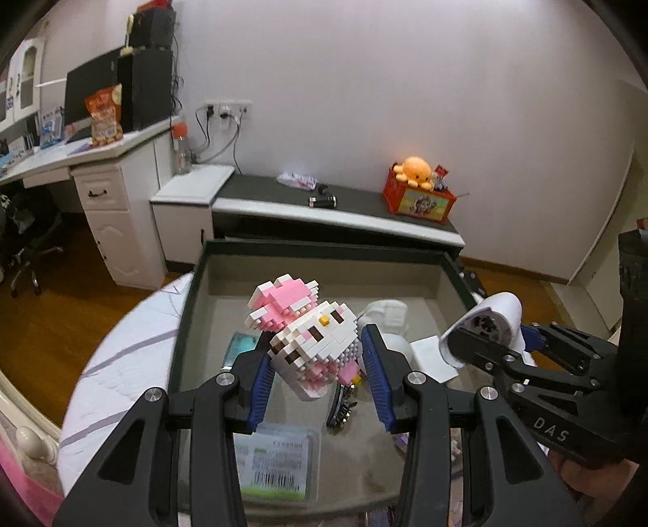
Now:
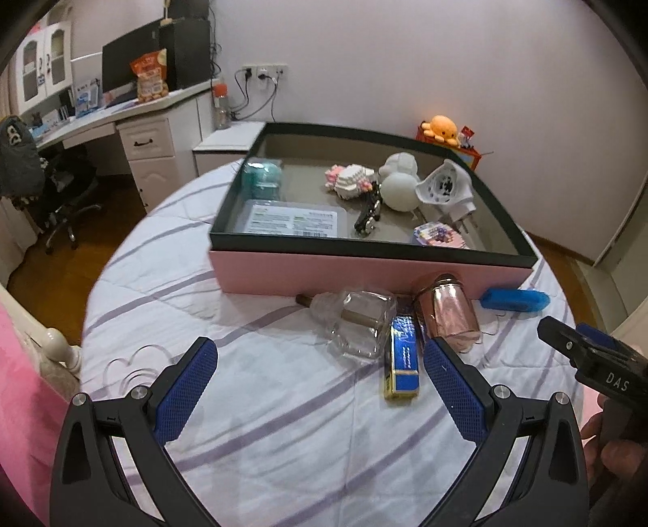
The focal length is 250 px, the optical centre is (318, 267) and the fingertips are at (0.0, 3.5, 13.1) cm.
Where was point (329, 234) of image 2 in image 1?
[296, 478]
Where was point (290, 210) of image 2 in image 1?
[250, 437]
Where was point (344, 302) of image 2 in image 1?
out of view
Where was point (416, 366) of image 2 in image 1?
out of view
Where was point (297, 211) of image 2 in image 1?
[258, 440]
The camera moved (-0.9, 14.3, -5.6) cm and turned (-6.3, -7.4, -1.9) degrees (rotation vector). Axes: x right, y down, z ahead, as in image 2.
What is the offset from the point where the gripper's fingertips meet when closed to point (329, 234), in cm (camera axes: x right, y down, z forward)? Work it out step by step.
In image 1: (296, 478)
Lens distortion: too large to triangulate
Depth by eye ≈ 18.7 cm
Right of the camera = (x − centre x) × depth / focal length = (329 − 318) × 18.7 / 250 = 0.8 cm
Down from the camera = (y − centre y) × depth / focal length = (234 − 267) × 18.7 / 250 = -2.5 cm
Offset = (right, down, depth) − fingertips = (0.8, -2.5, 18.7) − (0.0, 3.5, 13.1) = (0.8, -6.0, 5.6) cm
If I closed now, would that point be between the fingertips? no
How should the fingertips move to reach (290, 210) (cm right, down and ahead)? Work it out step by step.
In image 1: (250, 437)
Lens distortion: too large to triangulate
Depth by eye ≈ 20.2 cm
Right of the camera = (x − centre x) × depth / focal length = (290 − 318) × 20.2 / 250 = -2.3 cm
Down from the camera = (y − centre y) × depth / focal length = (210 − 267) × 20.2 / 250 = -4.6 cm
Offset = (right, down, depth) − fingertips = (-2.3, -4.6, 20.2) − (0.0, 3.5, 13.1) = (-2.3, -8.1, 7.1) cm
If I closed now, would that point be between the fingertips? no
